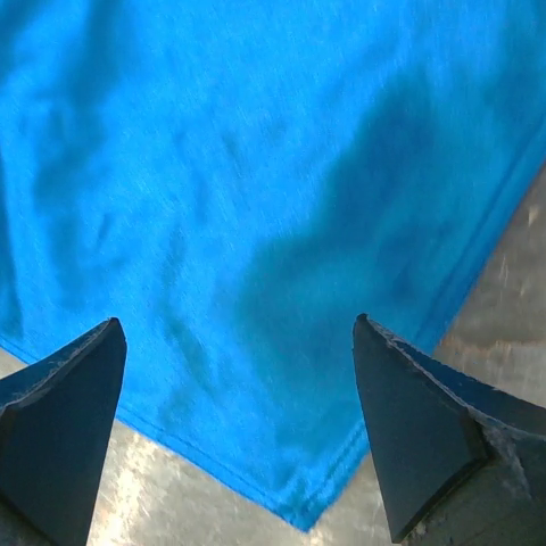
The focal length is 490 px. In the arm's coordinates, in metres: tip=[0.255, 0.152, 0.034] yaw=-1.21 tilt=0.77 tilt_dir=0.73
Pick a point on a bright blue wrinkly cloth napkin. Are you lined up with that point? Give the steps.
Bright blue wrinkly cloth napkin: at (230, 173)
Spot straight below the gripper: (266, 306)
Gap right in the picture ≈ -0.014 m
Gap up in the picture ≈ 0.047 m
Picture right, in the arm's axes = (cos(yaw), sin(yaw)) = (cos(-1.21), sin(-1.21)) = (0.353, -0.936)
Picture up, in the arm's axes = (-sin(yaw), cos(yaw)) = (0.936, 0.353)
Move = gap right × picture right + gap up × picture up = -0.014 × (0.353, -0.936) + 0.047 × (0.936, 0.353) = (0.039, 0.030) m
Goal = tip + move = (0.255, 0.152) + (0.039, 0.030) = (0.294, 0.182) m
Distance to move = √(0.039² + 0.030²) = 0.049 m
Lined up (within 0.02 m)? 0.049 ≥ 0.02, so no
